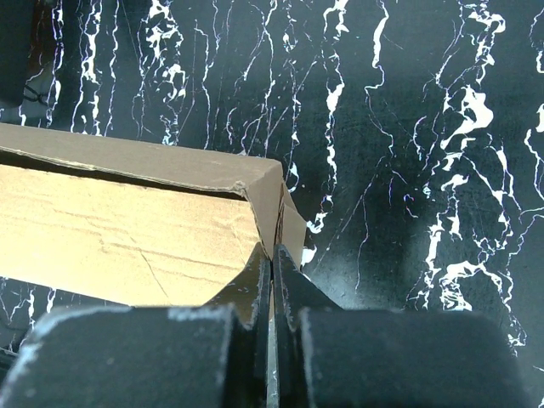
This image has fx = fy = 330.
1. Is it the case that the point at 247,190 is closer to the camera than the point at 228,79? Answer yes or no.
yes
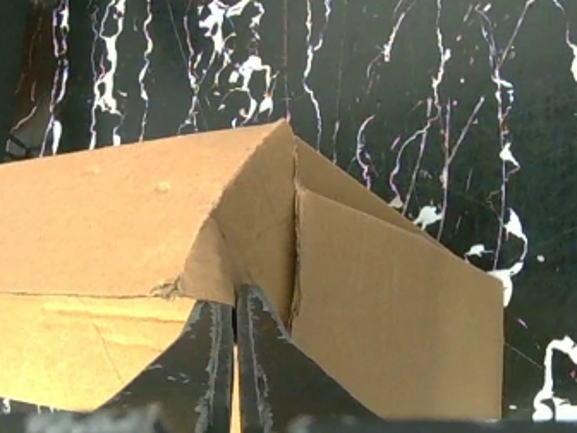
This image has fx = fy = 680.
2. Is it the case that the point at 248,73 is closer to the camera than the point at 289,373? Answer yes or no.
no
